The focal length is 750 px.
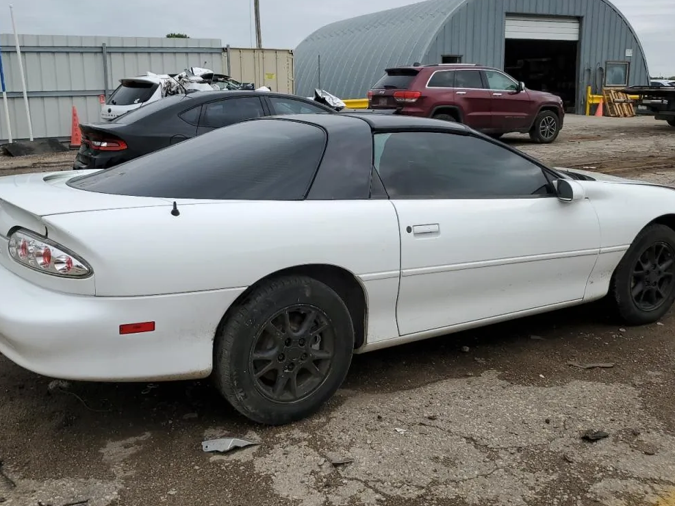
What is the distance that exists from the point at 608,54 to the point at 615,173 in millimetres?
21792

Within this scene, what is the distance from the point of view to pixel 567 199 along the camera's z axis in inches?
171

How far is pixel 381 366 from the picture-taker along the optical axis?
4270mm

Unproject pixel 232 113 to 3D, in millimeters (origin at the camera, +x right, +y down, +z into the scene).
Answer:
(-1213, -1611, 8608)

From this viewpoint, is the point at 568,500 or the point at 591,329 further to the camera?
the point at 591,329

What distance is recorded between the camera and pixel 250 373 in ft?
10.8

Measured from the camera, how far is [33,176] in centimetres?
429

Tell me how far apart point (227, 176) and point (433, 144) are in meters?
1.23

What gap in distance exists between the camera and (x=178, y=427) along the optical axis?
3.45 metres

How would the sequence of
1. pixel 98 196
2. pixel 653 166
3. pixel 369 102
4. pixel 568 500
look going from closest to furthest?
pixel 568 500, pixel 98 196, pixel 653 166, pixel 369 102

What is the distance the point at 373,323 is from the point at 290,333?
1.71 feet

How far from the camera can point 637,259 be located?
481cm

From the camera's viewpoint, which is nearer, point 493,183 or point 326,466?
point 326,466

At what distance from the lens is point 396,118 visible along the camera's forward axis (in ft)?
13.9

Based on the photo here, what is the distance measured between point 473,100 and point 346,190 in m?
12.4

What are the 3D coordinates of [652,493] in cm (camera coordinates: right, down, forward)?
(124, 95, 296)

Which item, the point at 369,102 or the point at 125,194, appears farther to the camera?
the point at 369,102

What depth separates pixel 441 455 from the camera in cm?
323

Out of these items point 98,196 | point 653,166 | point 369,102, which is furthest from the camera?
point 369,102

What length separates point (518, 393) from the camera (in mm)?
3902

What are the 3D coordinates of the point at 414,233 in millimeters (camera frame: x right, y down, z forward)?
(384, -99, 3735)

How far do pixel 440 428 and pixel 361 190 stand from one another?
47.4 inches

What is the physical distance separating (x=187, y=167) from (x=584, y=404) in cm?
232
